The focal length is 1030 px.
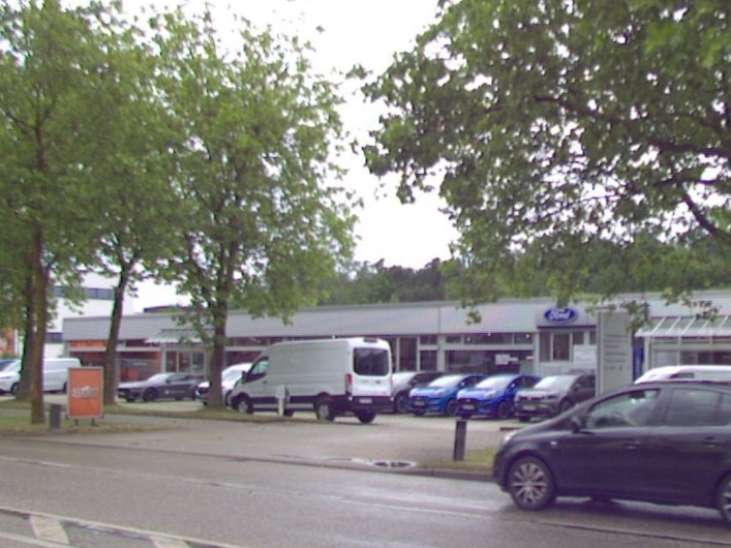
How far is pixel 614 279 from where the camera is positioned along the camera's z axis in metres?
17.5

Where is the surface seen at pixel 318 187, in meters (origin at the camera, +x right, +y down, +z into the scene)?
(-1.36, -2.58, 32.39)

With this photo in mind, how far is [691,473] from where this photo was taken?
981 centimetres

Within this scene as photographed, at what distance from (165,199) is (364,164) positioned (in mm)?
11296

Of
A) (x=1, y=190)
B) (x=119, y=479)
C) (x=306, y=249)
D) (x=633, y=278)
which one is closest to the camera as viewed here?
(x=119, y=479)

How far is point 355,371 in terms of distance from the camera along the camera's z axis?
1203 inches

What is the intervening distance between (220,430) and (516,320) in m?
18.4

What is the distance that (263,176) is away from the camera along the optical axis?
29.1 m

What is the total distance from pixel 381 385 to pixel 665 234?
1412 centimetres

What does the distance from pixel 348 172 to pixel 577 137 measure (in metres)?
19.6

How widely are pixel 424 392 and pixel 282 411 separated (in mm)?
6776

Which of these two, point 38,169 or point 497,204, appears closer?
point 497,204

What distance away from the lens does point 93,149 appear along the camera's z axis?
88.9 feet

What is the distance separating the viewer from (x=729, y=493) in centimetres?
953

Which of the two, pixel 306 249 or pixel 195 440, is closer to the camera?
pixel 195 440

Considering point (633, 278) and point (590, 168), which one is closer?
point (633, 278)

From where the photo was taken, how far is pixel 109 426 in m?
26.8

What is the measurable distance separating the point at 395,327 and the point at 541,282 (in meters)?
24.8

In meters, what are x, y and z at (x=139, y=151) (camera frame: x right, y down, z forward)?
(-5.70, -3.02, 27.13)

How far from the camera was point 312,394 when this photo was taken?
31.3 m

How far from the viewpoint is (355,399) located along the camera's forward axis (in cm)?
3051

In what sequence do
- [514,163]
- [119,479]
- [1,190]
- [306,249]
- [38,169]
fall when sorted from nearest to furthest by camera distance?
[119,479], [514,163], [1,190], [38,169], [306,249]

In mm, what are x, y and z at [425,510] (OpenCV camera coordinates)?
(656, 2488, 11004)
